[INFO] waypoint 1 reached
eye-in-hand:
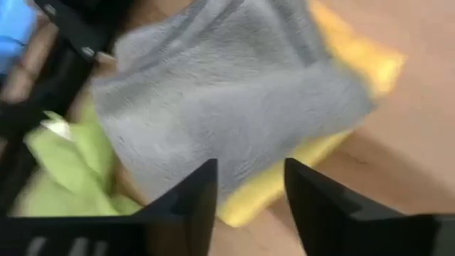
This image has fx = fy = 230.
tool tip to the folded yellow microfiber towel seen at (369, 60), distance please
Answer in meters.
0.10

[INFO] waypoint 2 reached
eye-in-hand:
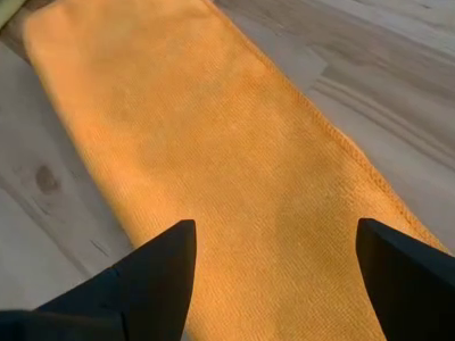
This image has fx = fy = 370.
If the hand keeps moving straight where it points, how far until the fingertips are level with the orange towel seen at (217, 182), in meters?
0.13

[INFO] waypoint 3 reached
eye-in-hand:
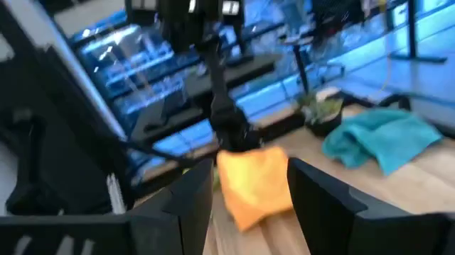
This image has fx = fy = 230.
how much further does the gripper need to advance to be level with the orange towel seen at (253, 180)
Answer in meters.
0.32

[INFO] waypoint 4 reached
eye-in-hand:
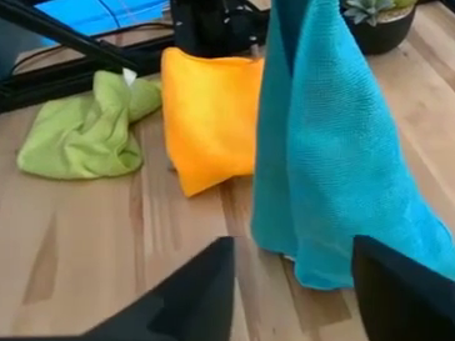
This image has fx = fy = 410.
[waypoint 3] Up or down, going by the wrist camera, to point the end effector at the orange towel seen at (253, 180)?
down

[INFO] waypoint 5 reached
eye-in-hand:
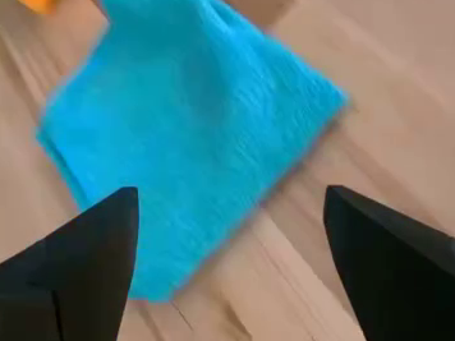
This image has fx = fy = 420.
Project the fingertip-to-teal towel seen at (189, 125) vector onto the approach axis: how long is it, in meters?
0.12

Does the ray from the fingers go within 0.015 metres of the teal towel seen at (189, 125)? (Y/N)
N

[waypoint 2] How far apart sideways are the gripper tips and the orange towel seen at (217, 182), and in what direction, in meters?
left 0.03

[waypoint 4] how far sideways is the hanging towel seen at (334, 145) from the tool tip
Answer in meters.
right 0.03

